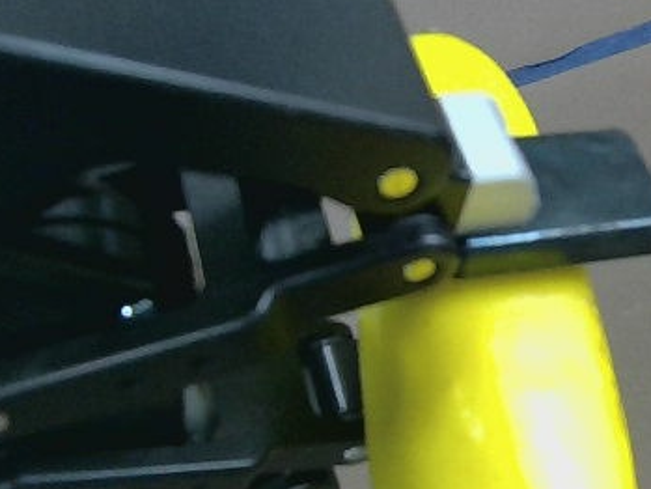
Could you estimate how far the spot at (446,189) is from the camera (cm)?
11.4 cm from the camera.

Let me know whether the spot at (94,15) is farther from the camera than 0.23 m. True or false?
false

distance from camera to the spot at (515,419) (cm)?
11.6 cm.

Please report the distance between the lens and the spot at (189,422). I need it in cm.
14.3 cm or so.

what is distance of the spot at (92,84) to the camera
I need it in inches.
The spot at (92,84) sits about 3.5 in away.

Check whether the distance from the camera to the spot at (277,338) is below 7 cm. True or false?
false

